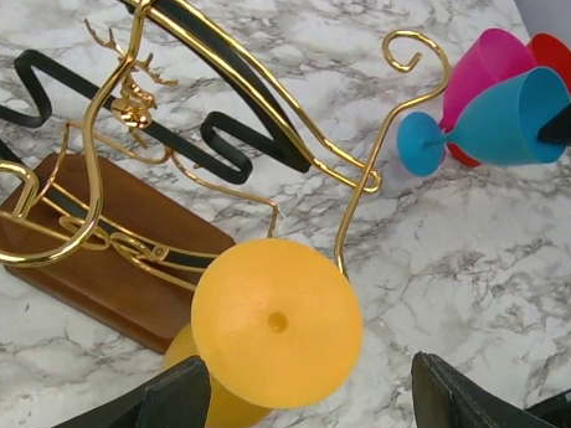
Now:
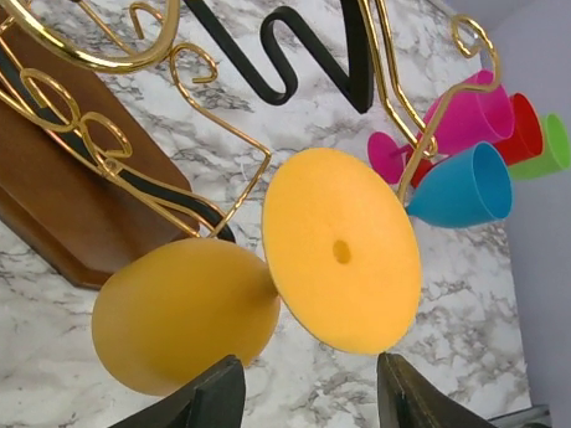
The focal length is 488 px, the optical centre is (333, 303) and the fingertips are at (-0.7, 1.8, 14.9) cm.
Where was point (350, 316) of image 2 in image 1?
[291, 378]
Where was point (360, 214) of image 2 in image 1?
[289, 285]
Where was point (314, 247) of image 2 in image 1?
[250, 324]
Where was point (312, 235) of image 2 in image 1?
[247, 314]
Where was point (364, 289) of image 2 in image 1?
[303, 349]
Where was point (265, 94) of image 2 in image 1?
[228, 177]
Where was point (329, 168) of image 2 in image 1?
[253, 255]
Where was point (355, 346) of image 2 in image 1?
[300, 399]
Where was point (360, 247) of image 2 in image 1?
[294, 313]
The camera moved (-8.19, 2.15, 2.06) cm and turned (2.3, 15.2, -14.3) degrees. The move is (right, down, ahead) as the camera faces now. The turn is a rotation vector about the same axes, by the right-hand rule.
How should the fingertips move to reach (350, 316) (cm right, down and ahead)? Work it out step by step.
Same point in image 1: (291, 378)
Lens distortion: small
With the camera's turn undone = (291, 378) rotated by (-2.3, -15.2, 14.3) degrees = (133, 373)
Parallax in x = 133 − 350 = -217 px
Pixels from centre = 133 − 333 = -200 px
Depth = (focal length × move right − pixels from centre × move ahead) ÷ parallax = (488 × (-8.19) − (-200) × 2.06) ÷ (-217) = (-3996.72 − (-412)) ÷ (-217) = -3584.72 ÷ (-217) = 16.5 cm
Right of the camera = (x − centre x) × depth ÷ focal length = (350 − 333) × 16.5 ÷ 488 = 0.6 cm
Down from the camera = (y − centre y) × depth ÷ focal length = (316 − 303) × 16.5 ÷ 488 = 0.4 cm
Offset = (right, down, depth) − fingertips = (0.6, 0.4, 16.5) − (-0.7, 1.8, 14.9) = (1.3, -1.4, 1.6) cm
Is that point where the fingertips would close? no
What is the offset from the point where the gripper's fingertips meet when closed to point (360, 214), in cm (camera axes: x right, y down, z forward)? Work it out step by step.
Same point in image 1: (289, 285)
Lens distortion: small
With the camera's turn undone = (289, 285) rotated by (-2.3, -15.2, 14.3) degrees = (157, 276)
Parallax in x = 157 − 360 = -203 px
Pixels from centre = 157 − 333 = -176 px
Depth = (focal length × move right − pixels from centre × move ahead) ÷ parallax = (488 × (-8.19) − (-176) × 2.06) ÷ (-203) = (-3996.72 − (-362.56)) ÷ (-203) = -3634.16 ÷ (-203) = 17.9 cm
Right of the camera = (x − centre x) × depth ÷ focal length = (360 − 333) × 17.9 ÷ 488 = 1.0 cm
Down from the camera = (y − centre y) × depth ÷ focal length = (214 − 303) × 17.9 ÷ 488 = -3.3 cm
Offset = (right, down, depth) − fingertips = (1.0, -3.3, 17.9) − (-0.7, 1.8, 14.9) = (1.7, -5.1, 3.0) cm
Is that point where the fingertips would close? no
